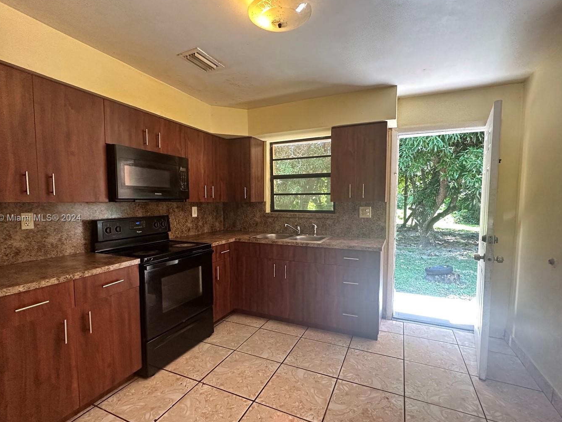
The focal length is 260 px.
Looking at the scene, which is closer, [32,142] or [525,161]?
[32,142]

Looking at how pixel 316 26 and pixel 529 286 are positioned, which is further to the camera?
pixel 529 286

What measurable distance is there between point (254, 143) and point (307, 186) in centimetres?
86

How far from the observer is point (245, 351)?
89.2 inches

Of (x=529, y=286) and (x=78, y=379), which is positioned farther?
(x=529, y=286)

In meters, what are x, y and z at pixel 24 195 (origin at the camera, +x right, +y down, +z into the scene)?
(-1.56, -0.09, 1.58)

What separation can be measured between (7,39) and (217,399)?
2505mm

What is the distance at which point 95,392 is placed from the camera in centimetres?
163

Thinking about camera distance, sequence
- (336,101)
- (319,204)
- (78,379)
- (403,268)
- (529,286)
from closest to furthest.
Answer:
(78,379) → (529,286) → (336,101) → (319,204) → (403,268)

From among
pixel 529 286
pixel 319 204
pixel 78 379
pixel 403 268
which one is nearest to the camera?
pixel 78 379

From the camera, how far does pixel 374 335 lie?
244 cm

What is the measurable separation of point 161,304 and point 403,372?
1.98 metres

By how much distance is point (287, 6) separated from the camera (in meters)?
1.33

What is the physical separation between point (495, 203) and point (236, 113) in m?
2.70

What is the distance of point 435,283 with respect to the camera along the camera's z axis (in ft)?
14.6

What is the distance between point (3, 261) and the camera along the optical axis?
168 cm

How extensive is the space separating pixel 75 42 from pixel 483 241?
10.9 feet

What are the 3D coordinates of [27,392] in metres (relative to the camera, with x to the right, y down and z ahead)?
(-1.33, 0.95, 1.33)

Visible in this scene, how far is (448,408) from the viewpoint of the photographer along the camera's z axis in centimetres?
161

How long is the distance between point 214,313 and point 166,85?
2.31m

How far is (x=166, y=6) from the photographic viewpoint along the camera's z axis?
148 cm

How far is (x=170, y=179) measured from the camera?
249cm

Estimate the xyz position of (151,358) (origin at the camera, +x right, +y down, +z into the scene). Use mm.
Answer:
(-982, 1120, 1931)
